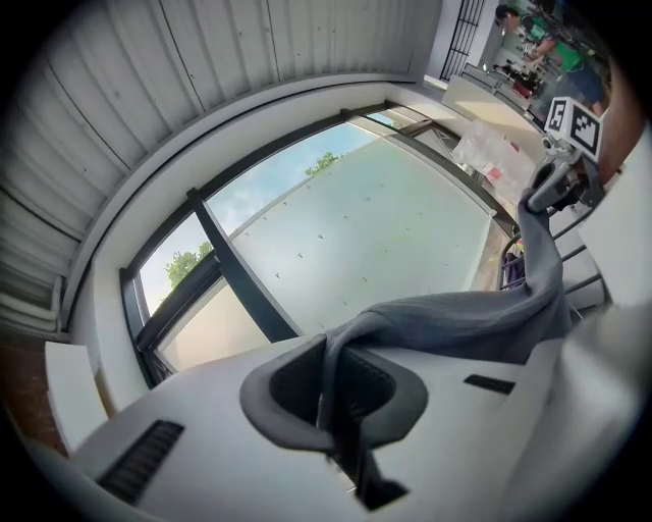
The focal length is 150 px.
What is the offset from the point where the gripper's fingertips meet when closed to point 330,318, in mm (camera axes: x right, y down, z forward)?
(8, 219, 578)

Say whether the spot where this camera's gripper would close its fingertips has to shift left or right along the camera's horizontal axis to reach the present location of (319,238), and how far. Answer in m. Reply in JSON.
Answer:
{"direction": "left", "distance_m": 0.051}

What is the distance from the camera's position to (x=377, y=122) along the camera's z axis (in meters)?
1.129

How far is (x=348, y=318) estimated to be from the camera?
68.8cm

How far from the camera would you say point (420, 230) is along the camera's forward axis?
84.3 centimetres

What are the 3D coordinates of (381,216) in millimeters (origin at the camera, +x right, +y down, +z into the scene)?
(326, -261, 875)

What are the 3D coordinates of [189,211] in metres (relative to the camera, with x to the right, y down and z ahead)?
(-1.011, -0.358, 0.883)

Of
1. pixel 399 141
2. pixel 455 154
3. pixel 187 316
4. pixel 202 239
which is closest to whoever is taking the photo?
pixel 455 154

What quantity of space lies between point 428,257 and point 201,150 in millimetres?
1613

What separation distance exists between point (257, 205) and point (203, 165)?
55.5 cm

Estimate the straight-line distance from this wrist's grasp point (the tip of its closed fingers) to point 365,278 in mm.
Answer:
667

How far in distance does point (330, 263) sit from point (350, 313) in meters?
0.266

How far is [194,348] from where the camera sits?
0.667m

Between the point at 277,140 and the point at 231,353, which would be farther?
the point at 277,140

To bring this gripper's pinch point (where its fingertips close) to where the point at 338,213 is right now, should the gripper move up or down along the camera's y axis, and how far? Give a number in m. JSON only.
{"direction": "up", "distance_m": 0.328}

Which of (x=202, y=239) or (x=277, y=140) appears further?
(x=277, y=140)

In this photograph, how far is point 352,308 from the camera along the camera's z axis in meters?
0.703

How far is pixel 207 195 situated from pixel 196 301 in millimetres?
778

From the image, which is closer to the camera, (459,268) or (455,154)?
(455,154)

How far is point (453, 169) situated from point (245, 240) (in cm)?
165.7

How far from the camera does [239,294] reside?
63.0 cm

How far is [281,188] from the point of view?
3.156 ft

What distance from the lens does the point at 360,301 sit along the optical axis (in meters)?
0.714

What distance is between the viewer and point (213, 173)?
3.059 feet

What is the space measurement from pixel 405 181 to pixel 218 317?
4.941 ft

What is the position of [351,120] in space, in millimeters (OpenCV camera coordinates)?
(259, -1458, 1270)

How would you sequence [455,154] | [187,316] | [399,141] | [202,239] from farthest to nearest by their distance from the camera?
1. [399,141]
2. [202,239]
3. [187,316]
4. [455,154]
